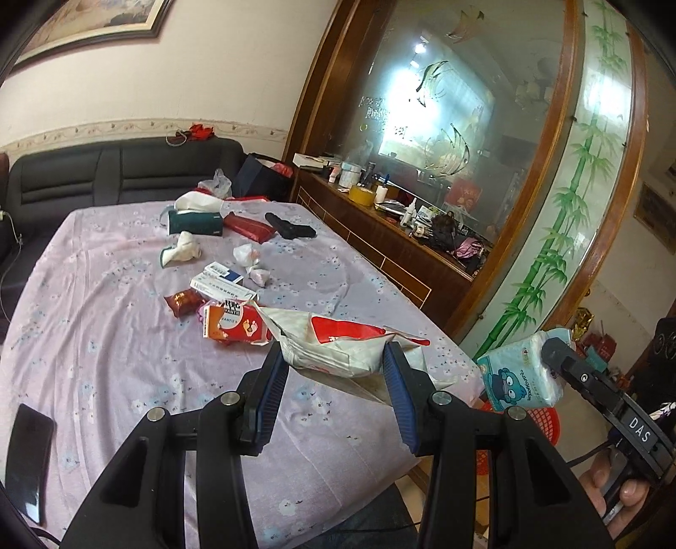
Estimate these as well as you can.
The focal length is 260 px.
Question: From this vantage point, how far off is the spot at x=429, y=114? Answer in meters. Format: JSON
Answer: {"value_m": 0.877}

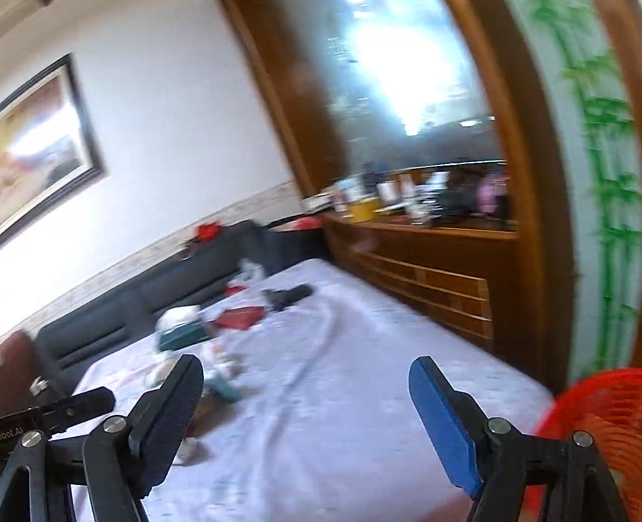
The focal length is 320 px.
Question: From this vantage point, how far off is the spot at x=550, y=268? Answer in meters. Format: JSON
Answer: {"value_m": 0.483}

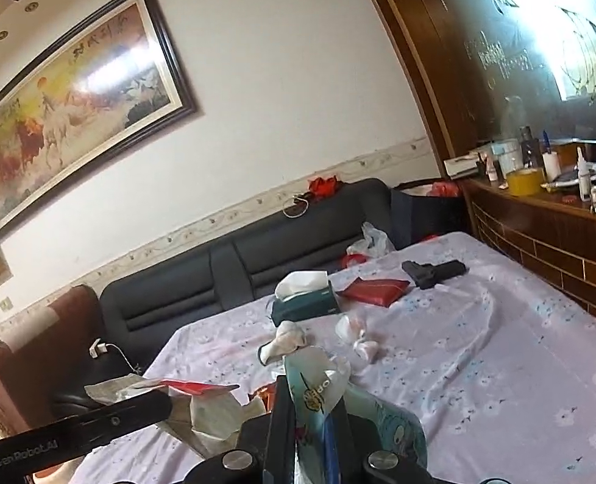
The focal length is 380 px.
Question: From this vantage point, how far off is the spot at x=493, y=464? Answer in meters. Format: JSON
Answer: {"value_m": 0.294}

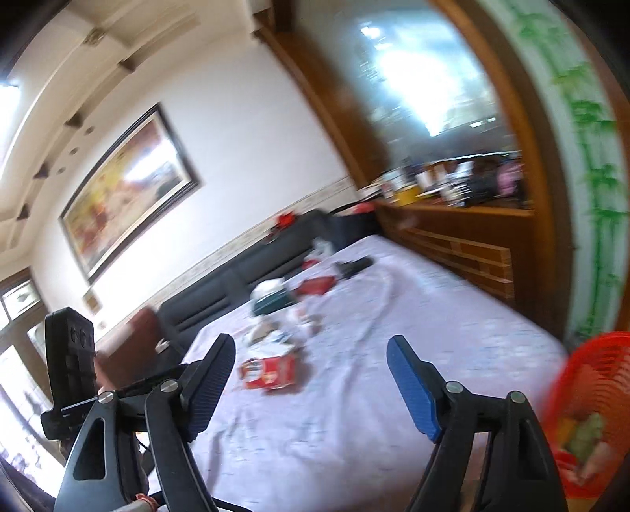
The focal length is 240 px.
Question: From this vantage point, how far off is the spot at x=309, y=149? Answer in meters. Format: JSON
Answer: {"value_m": 1.865}

